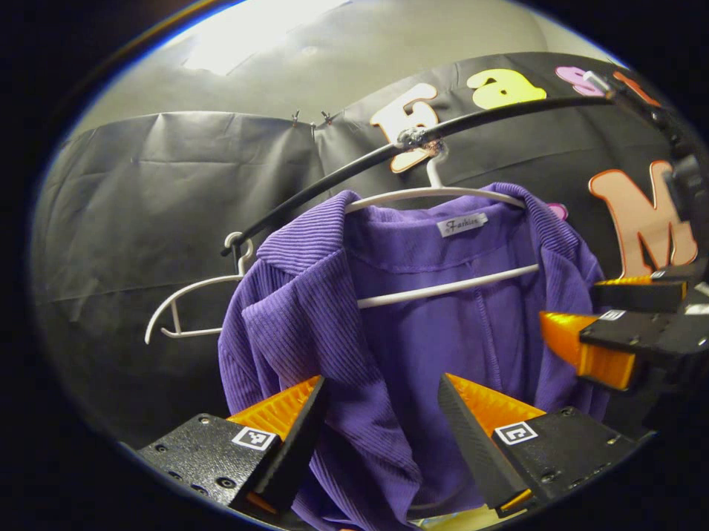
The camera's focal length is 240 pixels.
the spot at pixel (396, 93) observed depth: 24 in
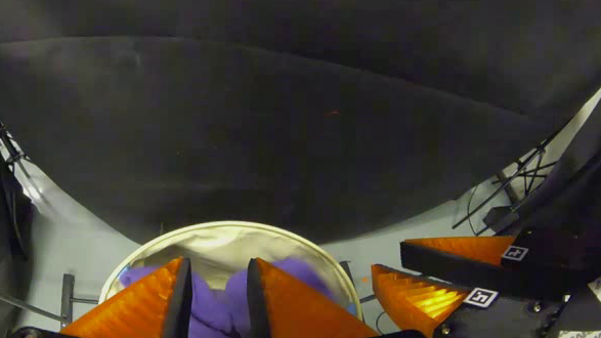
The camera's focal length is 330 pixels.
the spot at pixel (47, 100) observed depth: 12 in
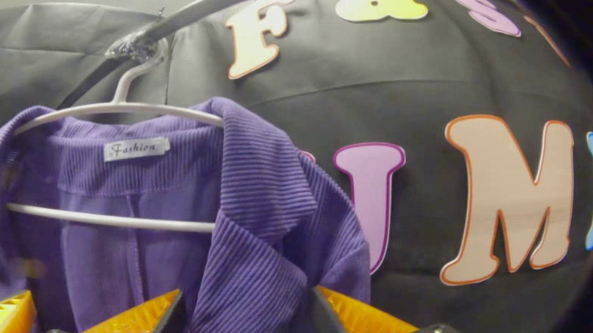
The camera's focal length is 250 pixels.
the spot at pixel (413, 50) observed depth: 16 in
